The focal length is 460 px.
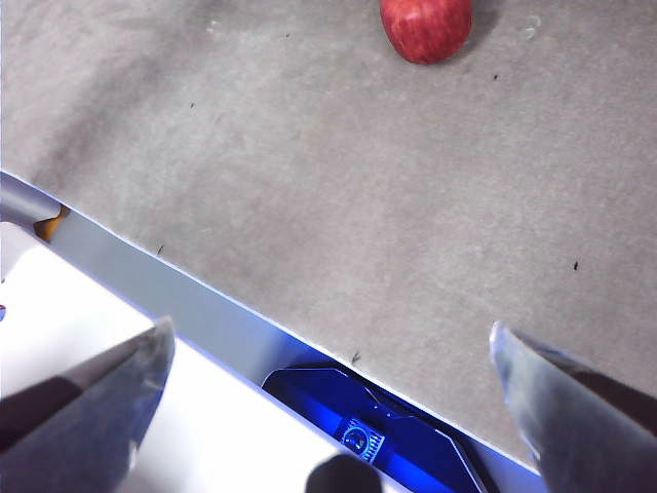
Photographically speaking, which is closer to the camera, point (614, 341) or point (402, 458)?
point (614, 341)

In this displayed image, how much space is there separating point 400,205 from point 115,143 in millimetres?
336

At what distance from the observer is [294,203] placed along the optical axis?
0.404m

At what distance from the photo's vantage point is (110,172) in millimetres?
498

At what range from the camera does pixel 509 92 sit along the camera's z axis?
1.210 feet

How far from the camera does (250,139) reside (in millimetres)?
445

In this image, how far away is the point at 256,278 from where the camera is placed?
393mm

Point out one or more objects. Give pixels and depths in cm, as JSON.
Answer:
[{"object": "table", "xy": [307, 185], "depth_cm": 40.6}, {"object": "apple", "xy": [425, 27], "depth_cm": 35.2}]

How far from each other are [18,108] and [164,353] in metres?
0.639

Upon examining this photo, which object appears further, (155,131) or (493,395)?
(155,131)

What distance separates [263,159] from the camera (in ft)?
1.417

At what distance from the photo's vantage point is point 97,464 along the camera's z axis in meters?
0.091

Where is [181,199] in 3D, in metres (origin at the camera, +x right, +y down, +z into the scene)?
(-0.151, -0.044, 0.451)

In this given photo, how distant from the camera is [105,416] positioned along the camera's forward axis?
93 mm

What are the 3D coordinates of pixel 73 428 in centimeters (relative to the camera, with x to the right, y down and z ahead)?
(-4.7, 3.3, 8.3)

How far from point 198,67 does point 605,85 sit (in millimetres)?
391

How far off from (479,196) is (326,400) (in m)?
0.769

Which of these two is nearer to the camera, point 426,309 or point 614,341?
point 614,341
